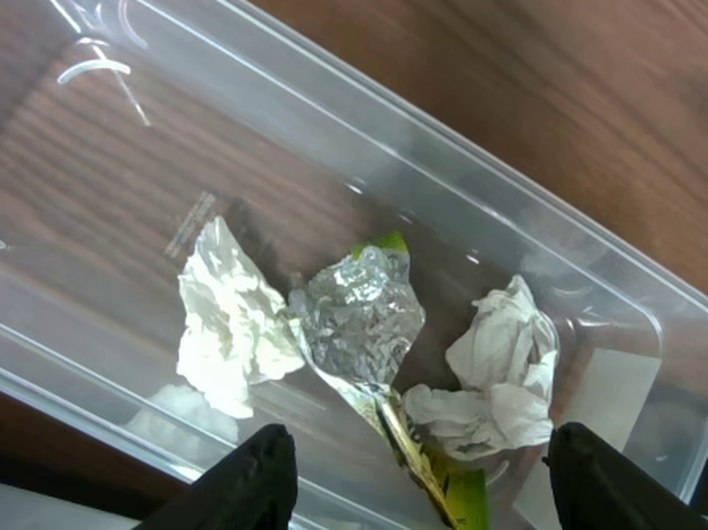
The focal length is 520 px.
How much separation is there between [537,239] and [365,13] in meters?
0.162

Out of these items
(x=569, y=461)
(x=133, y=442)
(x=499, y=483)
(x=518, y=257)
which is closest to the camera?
(x=569, y=461)

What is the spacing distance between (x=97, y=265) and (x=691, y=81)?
1.132ft

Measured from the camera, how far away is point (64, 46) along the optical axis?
26.1 cm

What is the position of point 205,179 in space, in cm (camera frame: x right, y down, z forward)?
(-7.1, -4.2, 26.1)

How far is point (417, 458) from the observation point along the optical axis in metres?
0.210

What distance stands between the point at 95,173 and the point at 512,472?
0.831 feet

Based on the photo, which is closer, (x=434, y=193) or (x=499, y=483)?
(x=434, y=193)

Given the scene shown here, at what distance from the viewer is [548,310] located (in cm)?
26.3

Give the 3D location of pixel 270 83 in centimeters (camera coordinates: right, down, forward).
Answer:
(-3.1, -6.9, 20.1)

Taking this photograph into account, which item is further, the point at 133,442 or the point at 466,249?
the point at 466,249

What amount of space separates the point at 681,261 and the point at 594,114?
0.101 meters

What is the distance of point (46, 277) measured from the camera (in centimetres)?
25.1

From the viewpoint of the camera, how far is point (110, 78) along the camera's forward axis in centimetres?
26.2

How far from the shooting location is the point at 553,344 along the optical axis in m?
0.242

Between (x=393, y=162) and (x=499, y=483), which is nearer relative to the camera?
(x=393, y=162)

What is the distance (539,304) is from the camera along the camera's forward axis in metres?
0.261

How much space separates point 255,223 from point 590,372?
0.186 metres

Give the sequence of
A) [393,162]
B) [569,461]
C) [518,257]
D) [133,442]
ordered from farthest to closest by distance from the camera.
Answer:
[518,257]
[393,162]
[133,442]
[569,461]

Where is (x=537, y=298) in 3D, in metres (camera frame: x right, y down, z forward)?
(0.096, 0.017, 0.259)

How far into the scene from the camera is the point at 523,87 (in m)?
0.281

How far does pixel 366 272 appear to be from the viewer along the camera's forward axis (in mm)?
239

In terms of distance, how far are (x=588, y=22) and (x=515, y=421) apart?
0.233 metres
